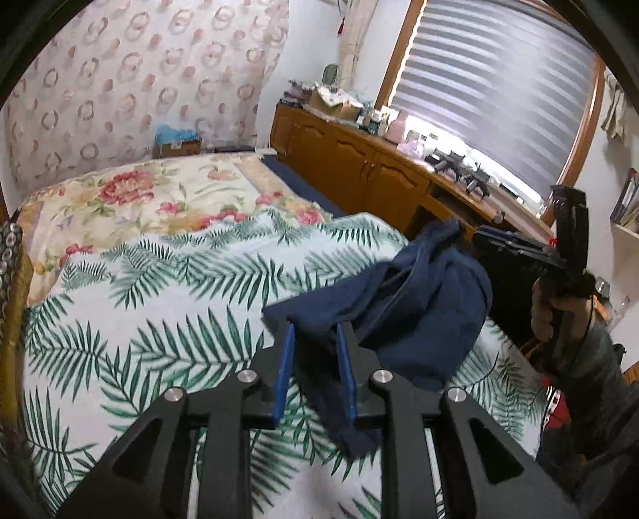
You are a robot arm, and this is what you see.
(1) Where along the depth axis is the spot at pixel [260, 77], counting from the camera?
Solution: approximately 1.511 m
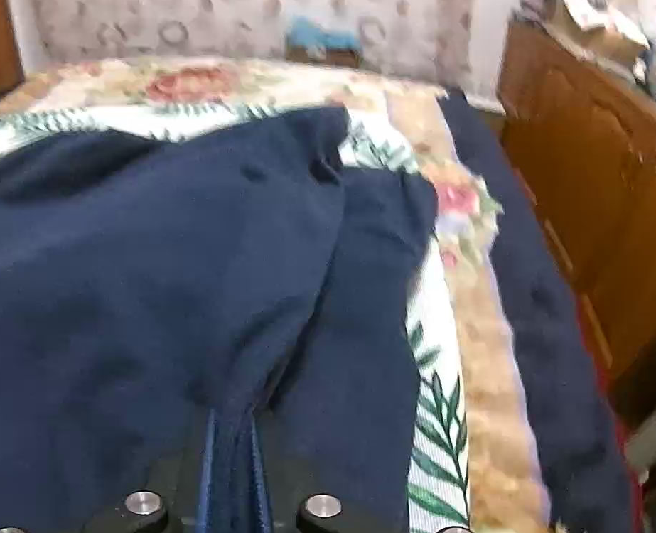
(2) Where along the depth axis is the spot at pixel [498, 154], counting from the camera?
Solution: approximately 1.027 m
